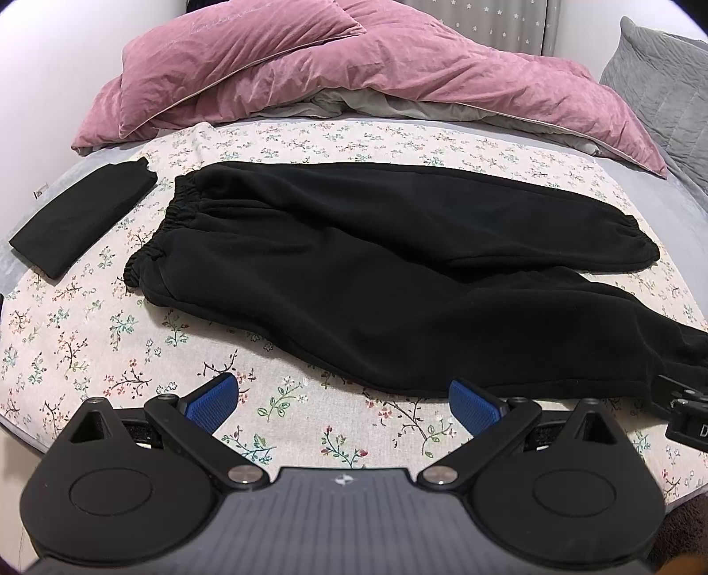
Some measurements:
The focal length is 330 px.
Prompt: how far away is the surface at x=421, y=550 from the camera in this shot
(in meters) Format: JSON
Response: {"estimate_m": 0.040}

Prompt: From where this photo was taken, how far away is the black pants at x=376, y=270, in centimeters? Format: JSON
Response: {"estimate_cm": 30.0}

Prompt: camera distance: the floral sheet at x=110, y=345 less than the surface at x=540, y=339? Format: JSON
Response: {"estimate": false}

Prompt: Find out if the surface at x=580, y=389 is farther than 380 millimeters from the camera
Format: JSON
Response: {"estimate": false}

